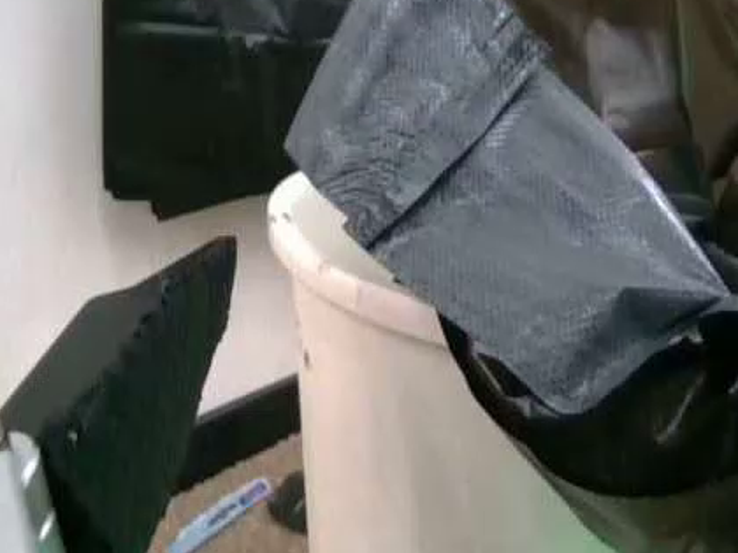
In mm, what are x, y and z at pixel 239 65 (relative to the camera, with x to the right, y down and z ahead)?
(-102, -126, 462)

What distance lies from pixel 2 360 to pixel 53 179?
0.347 ft

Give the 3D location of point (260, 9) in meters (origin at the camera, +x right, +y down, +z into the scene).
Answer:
(-0.085, -0.161, 0.461)

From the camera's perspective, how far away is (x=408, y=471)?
0.676 ft

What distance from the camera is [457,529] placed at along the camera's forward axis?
20.2 centimetres

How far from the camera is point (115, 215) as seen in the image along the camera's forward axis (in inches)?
18.47

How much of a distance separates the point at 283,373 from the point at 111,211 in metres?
0.222

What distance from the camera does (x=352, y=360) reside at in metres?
0.209

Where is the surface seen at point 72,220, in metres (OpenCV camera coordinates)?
(-0.224, -0.032, 0.449)

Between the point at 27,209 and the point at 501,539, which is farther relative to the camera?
the point at 27,209

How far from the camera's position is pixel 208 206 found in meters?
0.495

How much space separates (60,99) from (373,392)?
34.1 centimetres

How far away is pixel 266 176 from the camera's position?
1.652 ft

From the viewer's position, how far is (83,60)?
433mm

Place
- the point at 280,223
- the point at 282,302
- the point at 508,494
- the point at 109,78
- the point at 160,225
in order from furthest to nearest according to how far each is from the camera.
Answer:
1. the point at 282,302
2. the point at 160,225
3. the point at 109,78
4. the point at 280,223
5. the point at 508,494

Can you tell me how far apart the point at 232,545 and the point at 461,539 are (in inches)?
13.78

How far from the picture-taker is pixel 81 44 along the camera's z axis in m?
0.430

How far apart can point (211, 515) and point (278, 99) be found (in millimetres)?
285

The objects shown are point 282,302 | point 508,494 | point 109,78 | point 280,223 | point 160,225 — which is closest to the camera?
point 508,494

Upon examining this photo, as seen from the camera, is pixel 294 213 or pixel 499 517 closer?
pixel 499 517

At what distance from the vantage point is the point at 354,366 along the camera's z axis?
0.209 meters

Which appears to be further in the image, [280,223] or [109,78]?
[109,78]

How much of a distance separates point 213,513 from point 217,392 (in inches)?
3.34
